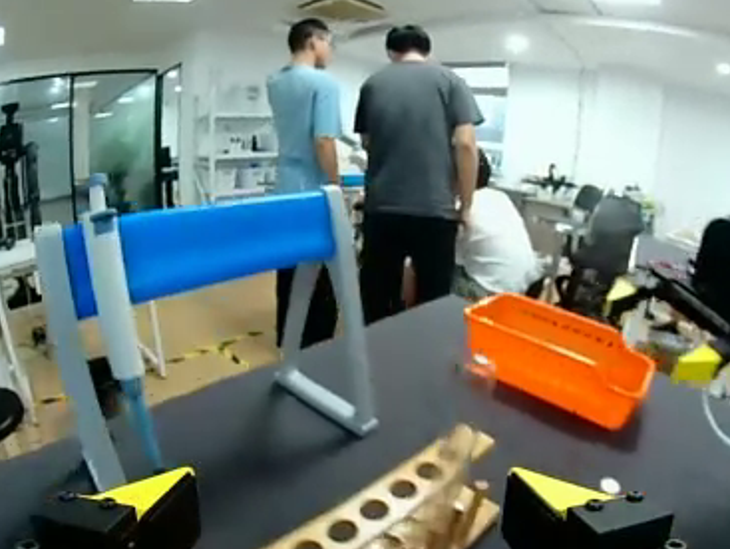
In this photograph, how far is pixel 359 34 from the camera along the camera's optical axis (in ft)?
14.66

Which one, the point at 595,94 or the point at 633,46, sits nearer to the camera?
the point at 633,46

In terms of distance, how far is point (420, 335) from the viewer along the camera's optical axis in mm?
737

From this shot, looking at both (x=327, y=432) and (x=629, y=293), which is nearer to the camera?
(x=629, y=293)

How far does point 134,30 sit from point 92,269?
5.08 metres

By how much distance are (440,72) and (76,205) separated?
205.45 inches

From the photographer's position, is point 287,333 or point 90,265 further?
point 287,333

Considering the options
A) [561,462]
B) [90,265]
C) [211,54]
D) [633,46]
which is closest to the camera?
[90,265]

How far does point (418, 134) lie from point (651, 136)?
413.0cm

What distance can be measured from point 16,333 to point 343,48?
4.87 meters

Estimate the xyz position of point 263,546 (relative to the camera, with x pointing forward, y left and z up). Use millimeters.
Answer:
(301, 87, -231)

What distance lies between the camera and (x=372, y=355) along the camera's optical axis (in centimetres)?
65.8

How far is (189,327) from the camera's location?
2.45 meters

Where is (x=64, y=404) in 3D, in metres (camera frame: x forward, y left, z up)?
(1.553, 1.415, -0.575)

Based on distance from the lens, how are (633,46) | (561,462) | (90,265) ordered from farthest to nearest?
(633,46), (561,462), (90,265)

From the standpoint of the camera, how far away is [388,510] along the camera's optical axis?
0.860ft

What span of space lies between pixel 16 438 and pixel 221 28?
4595 millimetres

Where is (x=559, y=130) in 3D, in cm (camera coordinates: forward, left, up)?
(476.2, -246.2, 188.2)

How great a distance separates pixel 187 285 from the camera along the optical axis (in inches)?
12.46

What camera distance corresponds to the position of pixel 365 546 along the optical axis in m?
0.23

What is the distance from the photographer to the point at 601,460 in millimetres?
423

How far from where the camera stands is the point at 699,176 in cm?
360.8

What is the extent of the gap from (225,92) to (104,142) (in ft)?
6.39
